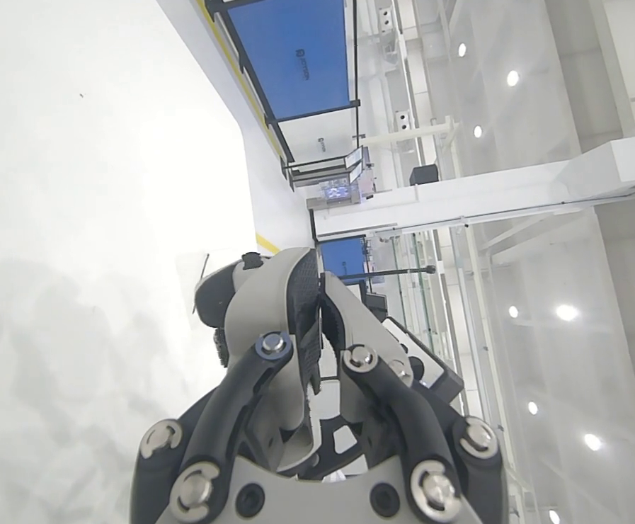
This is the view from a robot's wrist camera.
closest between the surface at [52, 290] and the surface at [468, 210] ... The surface at [52, 290]
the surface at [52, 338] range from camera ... 0.21 meters
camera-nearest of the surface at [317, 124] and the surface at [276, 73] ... The surface at [276, 73]
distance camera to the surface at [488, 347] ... 4.42 meters
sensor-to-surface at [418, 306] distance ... 4.83 meters
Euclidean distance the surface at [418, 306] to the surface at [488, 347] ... 1.07 meters
